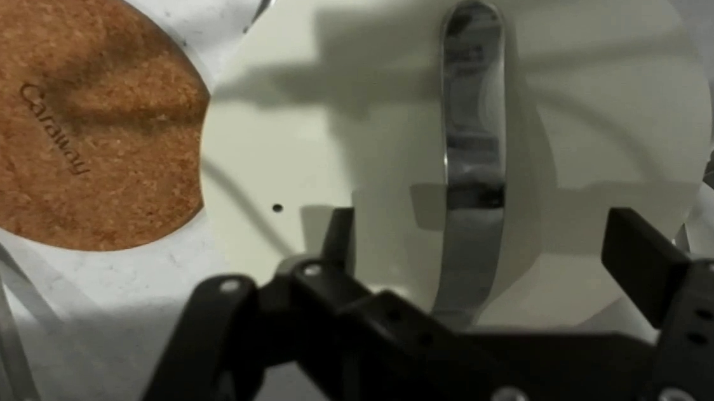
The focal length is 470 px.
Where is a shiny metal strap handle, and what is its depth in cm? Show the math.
Pixel: (474, 115)
Endpoints: (447, 163), (502, 165)
Apparent size = sqrt((502 - 447)^2 + (165 - 163)^2) = 55 px
Real size: about 1.8 cm
Distance = focal length * real size / apparent size = 470 * 1.8 / 55 = 15.4 cm
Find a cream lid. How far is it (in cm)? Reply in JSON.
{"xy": [374, 153], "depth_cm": 17.4}
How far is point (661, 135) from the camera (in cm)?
18.0
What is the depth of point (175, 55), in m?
0.257
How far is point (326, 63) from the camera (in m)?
0.161
